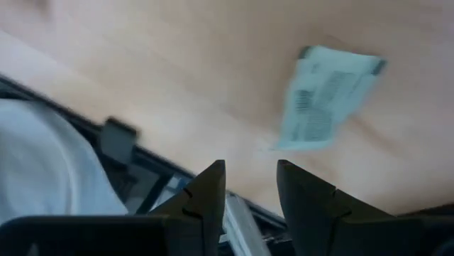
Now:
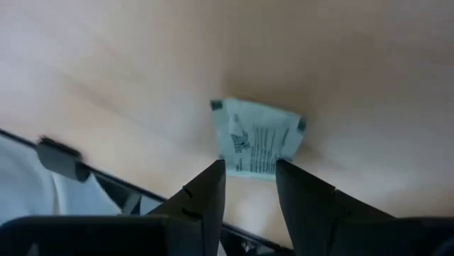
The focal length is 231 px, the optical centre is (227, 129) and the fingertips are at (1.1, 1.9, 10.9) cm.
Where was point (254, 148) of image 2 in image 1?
[315, 109]
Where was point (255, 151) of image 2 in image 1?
[315, 114]
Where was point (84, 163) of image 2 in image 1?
[139, 145]
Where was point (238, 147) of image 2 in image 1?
[301, 107]
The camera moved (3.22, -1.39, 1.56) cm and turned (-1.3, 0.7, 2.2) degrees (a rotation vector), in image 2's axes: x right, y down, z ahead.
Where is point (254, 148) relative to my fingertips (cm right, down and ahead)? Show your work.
In image 1: (315, 109)
Lens distortion: small
With the camera's turn undone = (315, 109) rotated by (1.3, -0.7, -2.2) degrees = (311, 101)
Disparity in x = 311 − 254 = 57 px
Pixels from centre = 311 − 227 = 84 px
Depth = (focal length × move right − pixels from centre × move ahead) ÷ disparity = (231 × 3.22 − 84 × 1.56) ÷ 57 = (743.82 − 131.04) ÷ 57 = 612.78 ÷ 57 = 10.8 cm
Right of the camera = (x − centre x) × depth ÷ focal length = (254 − 227) × 10.8 ÷ 231 = 1.3 cm
Down from the camera = (y − centre y) × depth ÷ focal length = (148 − 129) × 10.8 ÷ 231 = 0.9 cm
Offset = (right, down, depth) − fingertips = (1.3, 0.9, 10.8) − (1.1, 1.9, 10.9) = (0.2, -1.0, -0.1) cm
Between the fingers? yes
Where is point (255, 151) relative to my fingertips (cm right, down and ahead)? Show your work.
In image 1: (315, 114)
Lens distortion: small
With the camera's turn undone = (315, 114) rotated by (1.3, -0.7, -2.2) degrees = (311, 106)
Disparity in x = 311 − 255 = 56 px
Pixels from centre = 311 − 227 = 84 px
Depth = (focal length × move right − pixels from centre × move ahead) ÷ disparity = (231 × 3.22 − 84 × 1.56) ÷ 56 = (743.82 − 131.04) ÷ 56 = 612.78 ÷ 56 = 10.9 cm
Right of the camera = (x − centre x) × depth ÷ focal length = (255 − 227) × 10.9 ÷ 231 = 1.3 cm
Down from the camera = (y − centre y) × depth ÷ focal length = (151 − 129) × 10.9 ÷ 231 = 1.0 cm
Offset = (right, down, depth) − fingertips = (1.3, 1.0, 10.9) − (1.1, 1.9, 10.9) = (0.2, -0.9, 0.0) cm
Between the fingers? yes
